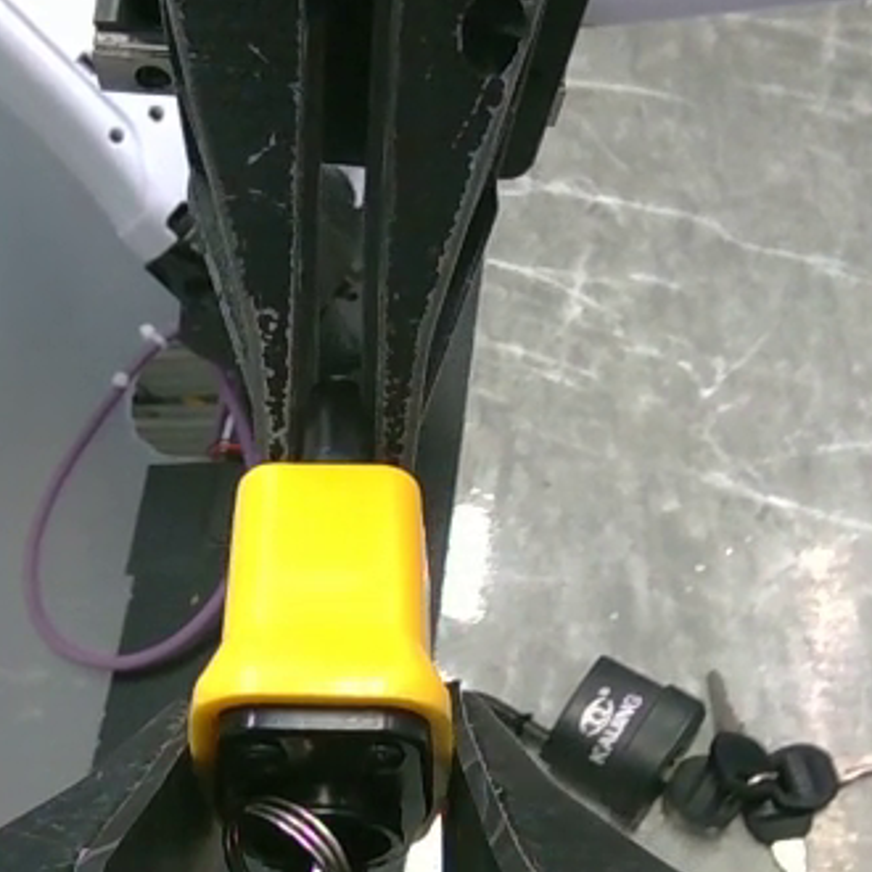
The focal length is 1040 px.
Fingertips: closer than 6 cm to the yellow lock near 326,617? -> yes
